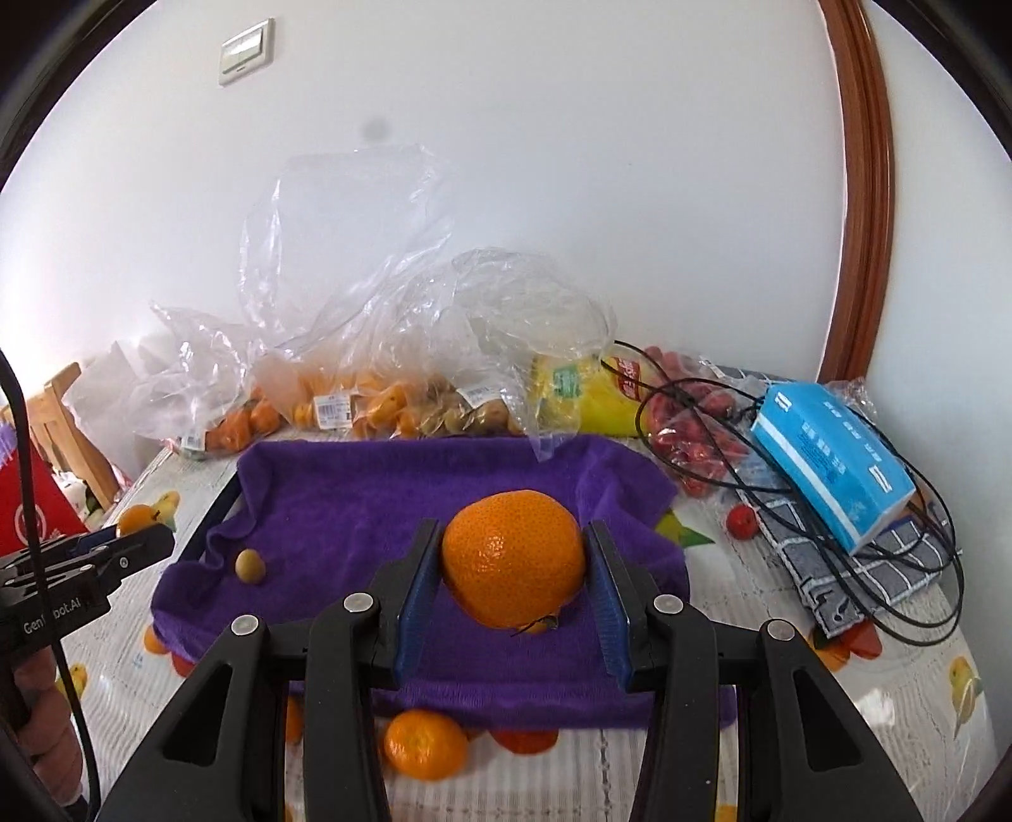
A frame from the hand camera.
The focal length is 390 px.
How wide do my fingers need to spread to hold the orange @ (x=514, y=563)?
Options: 20 mm | 39 mm

39 mm

Judging from the image, how far is the orange @ (x=514, y=563) from the blue tissue box @ (x=841, y=466)?
Options: 1017 mm | 1950 mm | 277 mm | 530 mm

277 mm

Depth to the blue tissue box @ (x=841, y=466), please.
Options: 465 mm | 216 mm

216 mm

